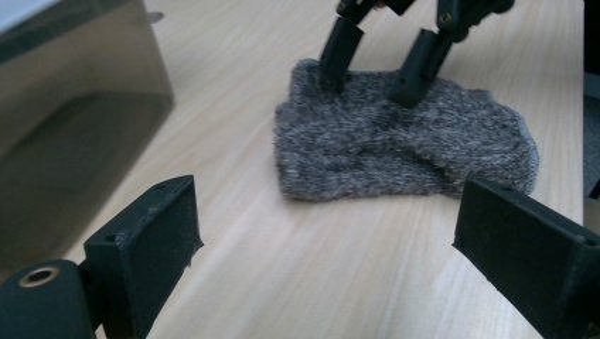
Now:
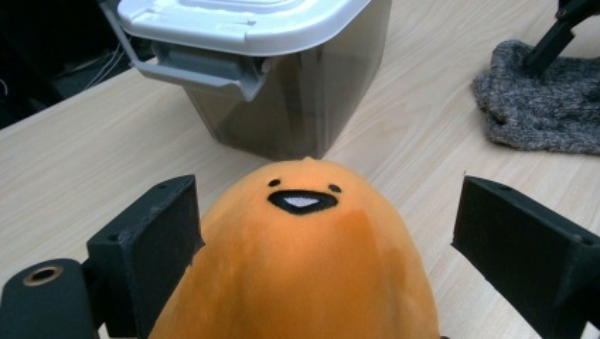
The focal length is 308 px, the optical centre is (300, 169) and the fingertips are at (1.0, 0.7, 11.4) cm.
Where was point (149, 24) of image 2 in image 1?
out of view
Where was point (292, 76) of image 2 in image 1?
out of view
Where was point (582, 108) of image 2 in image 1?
[373, 139]
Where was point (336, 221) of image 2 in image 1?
out of view
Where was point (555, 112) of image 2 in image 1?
[349, 147]
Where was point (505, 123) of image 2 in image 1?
[285, 176]
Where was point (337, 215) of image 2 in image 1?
out of view
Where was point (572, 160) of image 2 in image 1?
[375, 204]
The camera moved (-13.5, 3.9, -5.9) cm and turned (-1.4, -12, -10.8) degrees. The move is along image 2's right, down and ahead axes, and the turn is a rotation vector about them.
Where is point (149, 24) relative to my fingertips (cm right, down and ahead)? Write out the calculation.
Same point in image 1: out of view, so can't triangulate
Estimated depth ≈ 18.3 cm
Right of the camera = (x − centre x) × depth / focal length = (149 − 300) × 18.3 / 308 = -9.0 cm
Down from the camera = (y − centre y) × depth / focal length = (24 − 169) × 18.3 / 308 = -8.6 cm
Offset = (right, down, depth) − fingertips = (-9.0, -8.6, 18.3) − (1.0, 0.7, 11.4) = (-10.0, -9.3, 6.9) cm
Would the fingertips close on that exact spot? no
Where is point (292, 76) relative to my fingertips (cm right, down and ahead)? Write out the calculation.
Same point in image 1: out of view, so can't triangulate
Estimated depth ≈ 19.8 cm
Right of the camera = (x − centre x) × depth / focal length = (292 − 300) × 19.8 / 308 = -0.5 cm
Down from the camera = (y − centre y) × depth / focal length = (76 − 169) × 19.8 / 308 = -6.0 cm
Offset = (right, down, depth) − fingertips = (-0.5, -6.0, 19.8) − (1.0, 0.7, 11.4) = (-1.5, -6.7, 8.4) cm
Would the fingertips close on that exact spot? no
